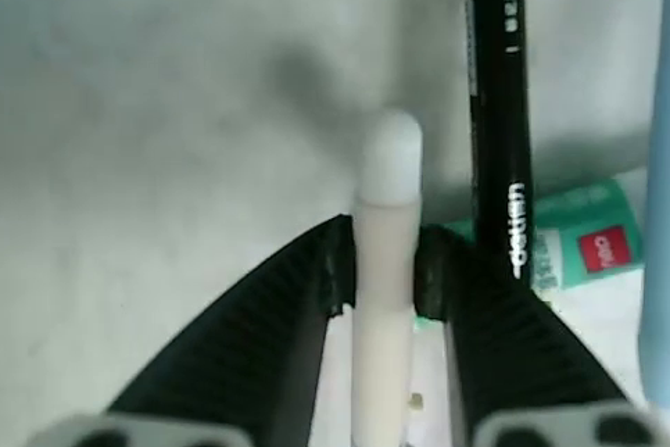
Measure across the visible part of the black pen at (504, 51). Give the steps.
Physical size ≈ 1.1 cm
Edge pixels: (468, 53), (525, 51)
Size in the image = sqrt((525 - 468)^2 + (53 - 51)^2) = 57 px
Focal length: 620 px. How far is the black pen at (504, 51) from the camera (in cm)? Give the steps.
Depth = focal length * physical size / size in the image = 620 * 1.1 / 57 = 12.0 cm
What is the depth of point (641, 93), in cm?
13.3
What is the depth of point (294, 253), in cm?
12.2
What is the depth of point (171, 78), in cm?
13.1
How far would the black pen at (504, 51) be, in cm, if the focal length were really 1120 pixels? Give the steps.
Depth = focal length * physical size / size in the image = 1120 * 1.1 / 57 = 21.6 cm
